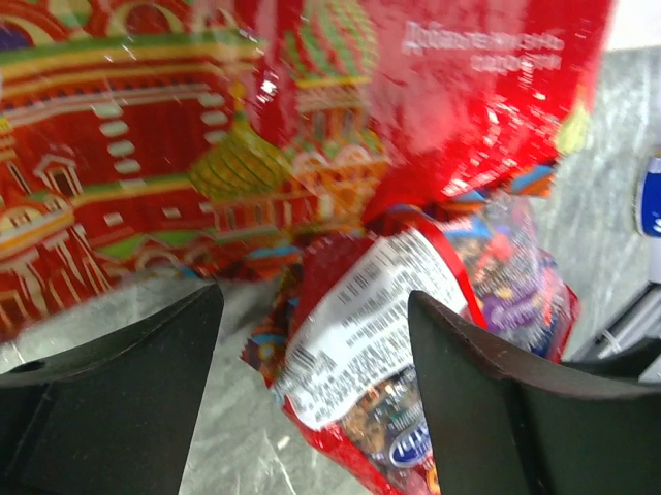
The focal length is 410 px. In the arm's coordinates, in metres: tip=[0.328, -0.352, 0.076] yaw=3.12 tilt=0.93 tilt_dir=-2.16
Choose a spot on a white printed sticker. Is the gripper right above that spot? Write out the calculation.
White printed sticker: pixel (352, 342)
Spot straight below the gripper: (245, 271)
Gap right in the image: about 0.030 m
Gap up in the image: about -0.027 m
Image right, in the arm's axes = (cos(yaw), sin(yaw)) = (cos(3.12), sin(3.12)) = (-1.000, 0.022)
Image up, in the arm's axes = (-sin(yaw), cos(yaw)) = (-0.022, -1.000)
Move = gap right * image right + gap up * image up = 0.030 * (-1.000, 0.022) + (-0.027) * (-0.022, -1.000) = (-0.029, 0.028) m
Goal = tip + move = (0.328, -0.352) + (-0.029, 0.028) = (0.299, -0.324) m
Length of the move = sqrt((-0.029)^2 + 0.028^2) = 0.040 m
Lined up (within 0.02 m)? 0.040 >= 0.02, so no
